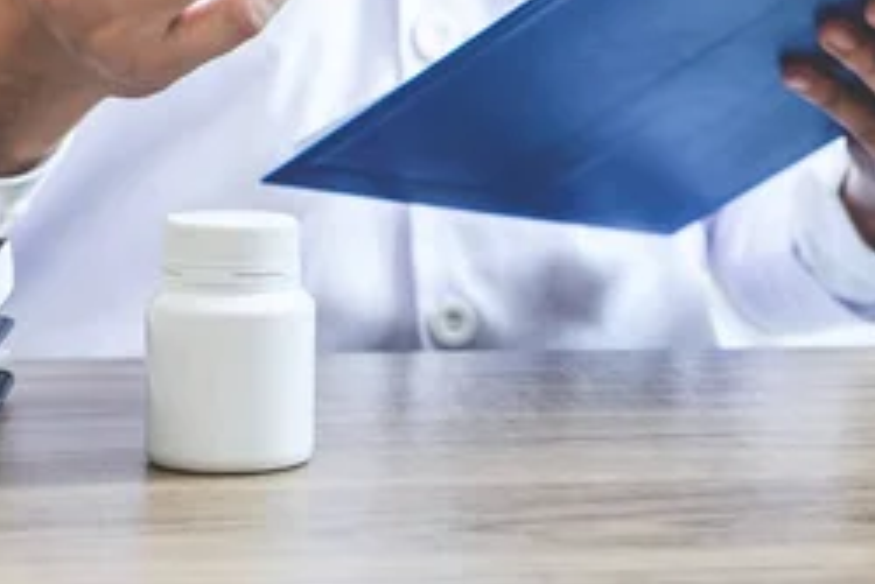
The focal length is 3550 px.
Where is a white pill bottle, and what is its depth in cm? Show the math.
Location: (229, 347)
Edge pixels: (229, 470), (232, 215)
Apparent span = √((232 − 229)² + (470 − 215)²) = 255 px
True span ≈ 8.4 cm
Distance from the camera = focal length × true span ÷ apparent span = 3550 × 8.4 ÷ 255 = 116.9 cm
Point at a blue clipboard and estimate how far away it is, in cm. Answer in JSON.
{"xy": [715, 33], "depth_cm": 132.2}
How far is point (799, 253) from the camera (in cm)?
164.2
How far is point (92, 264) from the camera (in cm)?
154.5
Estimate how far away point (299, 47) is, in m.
1.554
